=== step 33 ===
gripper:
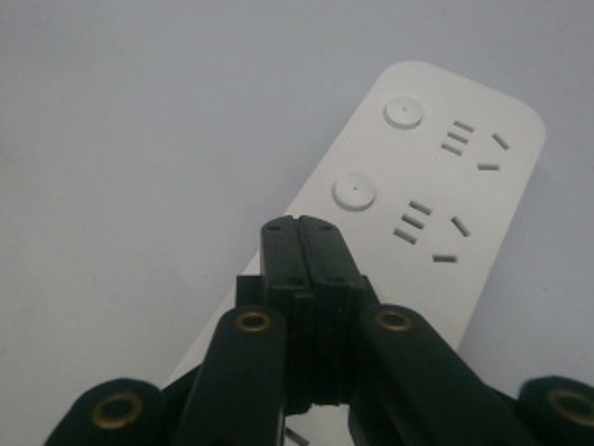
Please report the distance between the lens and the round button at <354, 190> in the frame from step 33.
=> approximately 15.1 centimetres
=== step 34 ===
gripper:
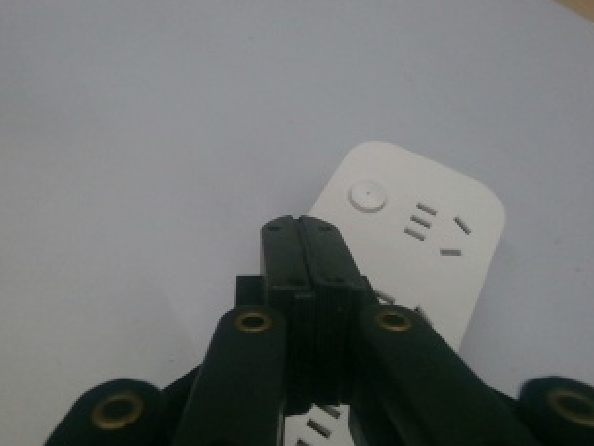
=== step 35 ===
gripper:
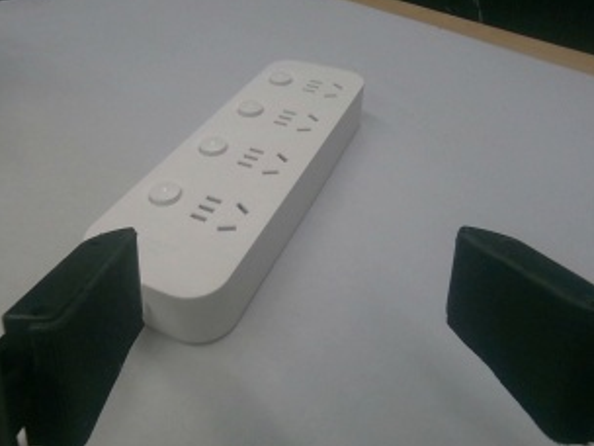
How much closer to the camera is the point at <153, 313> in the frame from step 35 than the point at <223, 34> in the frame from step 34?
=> 11.1 centimetres
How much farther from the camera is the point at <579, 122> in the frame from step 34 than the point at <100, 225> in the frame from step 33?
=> 8.1 centimetres
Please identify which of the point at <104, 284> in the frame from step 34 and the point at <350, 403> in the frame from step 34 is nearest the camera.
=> the point at <350, 403> in the frame from step 34
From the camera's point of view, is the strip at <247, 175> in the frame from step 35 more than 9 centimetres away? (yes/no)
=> yes
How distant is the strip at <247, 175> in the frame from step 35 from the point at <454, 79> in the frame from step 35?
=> approximately 23.7 centimetres
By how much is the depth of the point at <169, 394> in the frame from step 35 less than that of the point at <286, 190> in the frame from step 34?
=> 5.9 centimetres
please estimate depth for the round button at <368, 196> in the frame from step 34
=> approximately 17.2 centimetres
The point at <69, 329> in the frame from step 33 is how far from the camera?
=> approximately 15.2 centimetres
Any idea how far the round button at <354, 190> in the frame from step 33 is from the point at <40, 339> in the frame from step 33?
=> approximately 12.8 centimetres
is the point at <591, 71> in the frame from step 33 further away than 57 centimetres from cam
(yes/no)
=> no
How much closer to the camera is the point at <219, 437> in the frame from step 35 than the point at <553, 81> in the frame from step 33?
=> 8.7 centimetres
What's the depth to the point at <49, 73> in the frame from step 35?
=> approximately 33.9 centimetres
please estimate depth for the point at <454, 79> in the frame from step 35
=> approximately 35.9 centimetres
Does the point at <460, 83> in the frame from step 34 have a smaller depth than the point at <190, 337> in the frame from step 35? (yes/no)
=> no
